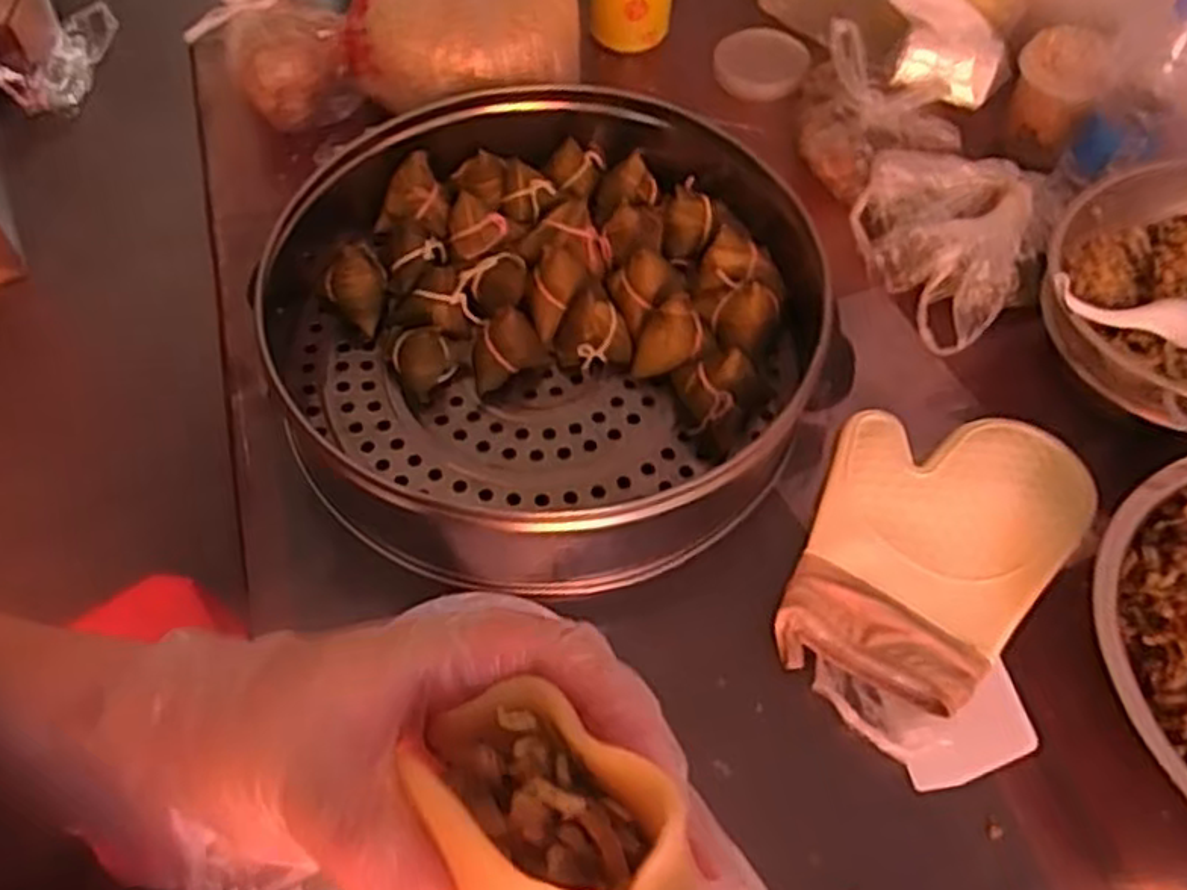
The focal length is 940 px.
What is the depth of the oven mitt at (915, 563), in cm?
72.3
